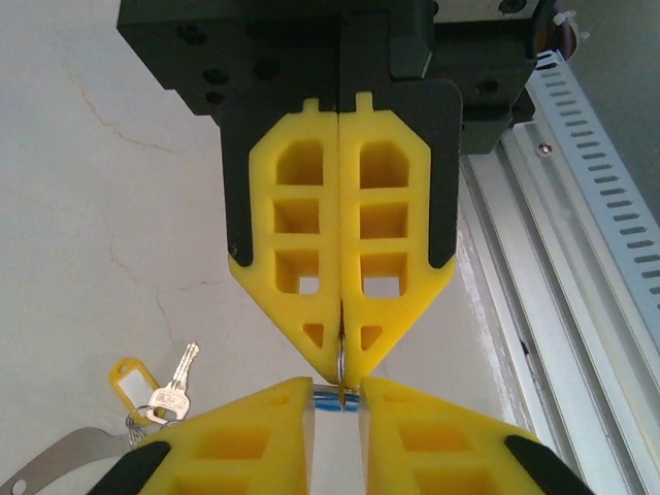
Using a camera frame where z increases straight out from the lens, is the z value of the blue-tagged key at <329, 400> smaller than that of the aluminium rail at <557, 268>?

Yes.

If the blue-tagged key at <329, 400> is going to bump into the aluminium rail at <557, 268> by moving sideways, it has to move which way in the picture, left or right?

Right.

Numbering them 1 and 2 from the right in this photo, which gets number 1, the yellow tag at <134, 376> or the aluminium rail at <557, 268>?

The aluminium rail.

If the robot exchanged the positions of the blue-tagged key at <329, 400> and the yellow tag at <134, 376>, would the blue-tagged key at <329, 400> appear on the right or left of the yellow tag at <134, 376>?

Left.

